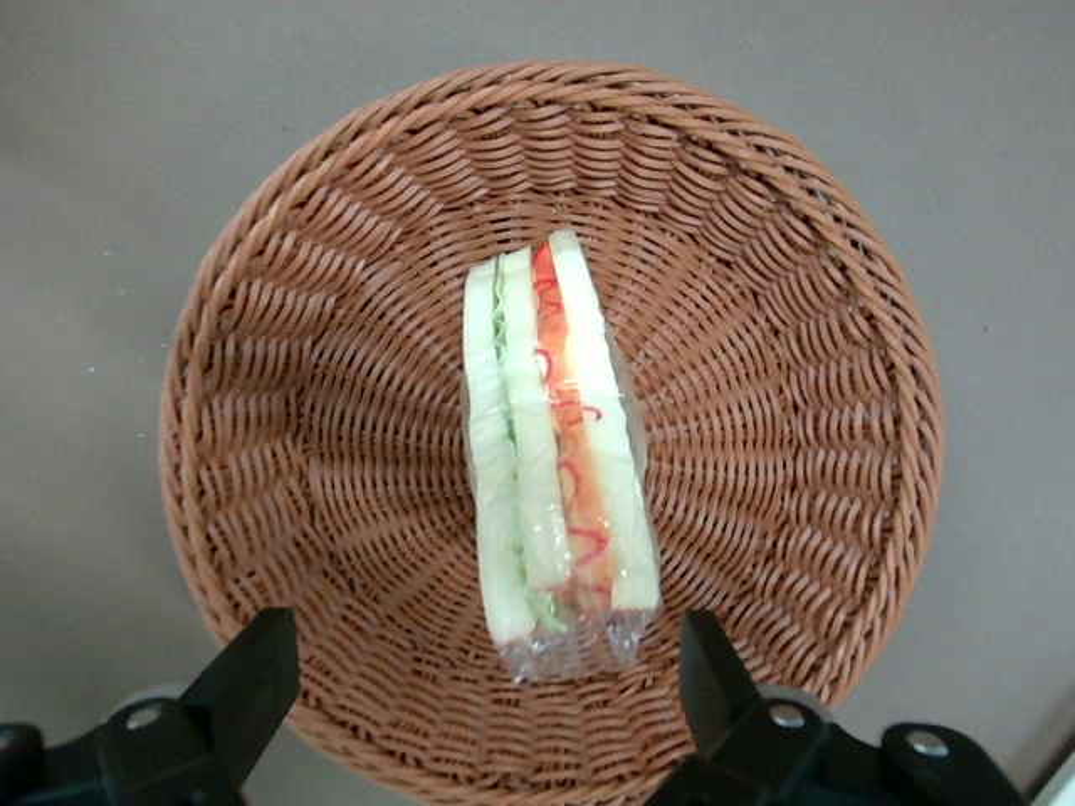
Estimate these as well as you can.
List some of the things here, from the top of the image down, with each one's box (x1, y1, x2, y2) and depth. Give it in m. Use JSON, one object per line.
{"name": "brown wicker basket", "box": [161, 62, 942, 806], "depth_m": 0.279}
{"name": "wrapped sandwich", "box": [464, 230, 660, 680], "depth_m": 0.175}

